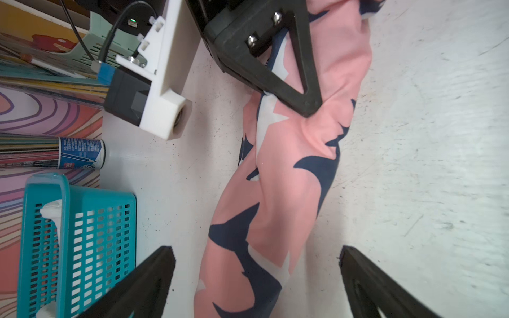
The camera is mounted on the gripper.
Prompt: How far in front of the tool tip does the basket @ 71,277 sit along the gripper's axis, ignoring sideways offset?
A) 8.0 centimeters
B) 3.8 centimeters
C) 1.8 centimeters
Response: A

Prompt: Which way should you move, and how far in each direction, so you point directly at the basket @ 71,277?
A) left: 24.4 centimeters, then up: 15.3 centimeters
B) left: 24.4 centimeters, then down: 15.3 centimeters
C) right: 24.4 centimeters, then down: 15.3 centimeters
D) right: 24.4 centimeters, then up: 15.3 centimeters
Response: B

